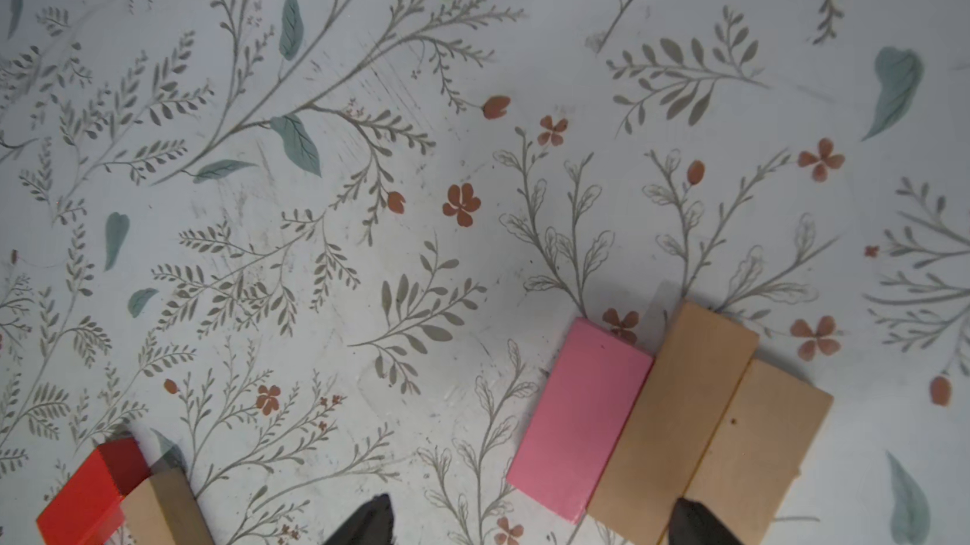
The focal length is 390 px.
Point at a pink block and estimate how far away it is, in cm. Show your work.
Pixel: (597, 377)
Edges: (540, 503), (615, 336)
Apparent span = √((615 − 540)² + (503 − 336)²) = 183 px
Real span ≈ 6.1 cm
Depth = focal length × real span / apparent span = 390 × 6.1 / 183 = 13.0 cm
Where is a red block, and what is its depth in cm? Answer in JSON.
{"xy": [81, 518], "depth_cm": 19.6}
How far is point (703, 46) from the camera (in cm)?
14.1
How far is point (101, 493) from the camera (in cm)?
19.3
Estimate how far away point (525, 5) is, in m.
0.160
